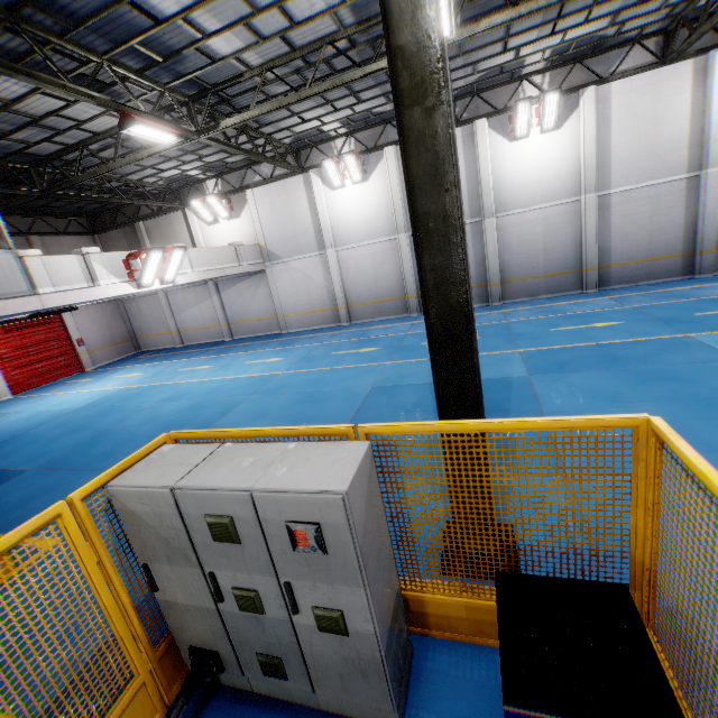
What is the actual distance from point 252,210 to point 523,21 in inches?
552

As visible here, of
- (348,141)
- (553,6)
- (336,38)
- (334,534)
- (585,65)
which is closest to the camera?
(334,534)

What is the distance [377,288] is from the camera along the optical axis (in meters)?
19.0

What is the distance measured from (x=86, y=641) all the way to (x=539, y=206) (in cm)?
1888

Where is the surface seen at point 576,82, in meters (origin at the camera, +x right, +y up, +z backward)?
(8.56, 10.91, -14.16)

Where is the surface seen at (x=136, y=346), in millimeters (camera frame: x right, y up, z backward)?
(-15673, 908, -25266)

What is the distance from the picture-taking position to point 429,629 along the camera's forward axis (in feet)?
11.2

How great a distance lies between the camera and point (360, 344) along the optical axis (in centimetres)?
1498

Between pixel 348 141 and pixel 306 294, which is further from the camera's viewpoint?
pixel 306 294

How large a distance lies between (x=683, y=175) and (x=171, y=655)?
20.6 meters

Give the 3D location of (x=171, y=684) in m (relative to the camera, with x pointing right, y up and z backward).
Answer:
(-1.76, -3.04, -3.35)

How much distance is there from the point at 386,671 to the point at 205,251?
667 inches

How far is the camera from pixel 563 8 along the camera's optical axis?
10289mm

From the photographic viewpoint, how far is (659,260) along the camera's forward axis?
49.8 feet

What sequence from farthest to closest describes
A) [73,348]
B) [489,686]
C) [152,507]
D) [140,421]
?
[73,348] → [140,421] → [489,686] → [152,507]

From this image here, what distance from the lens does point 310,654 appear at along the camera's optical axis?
280cm

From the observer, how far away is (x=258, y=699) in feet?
10.5

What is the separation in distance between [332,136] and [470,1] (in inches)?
362

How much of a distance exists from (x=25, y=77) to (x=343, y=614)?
10.6 meters

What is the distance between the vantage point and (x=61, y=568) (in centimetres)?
262

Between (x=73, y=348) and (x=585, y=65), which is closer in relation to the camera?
(x=585, y=65)

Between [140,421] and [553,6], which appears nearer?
[553,6]

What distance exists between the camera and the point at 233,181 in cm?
1944
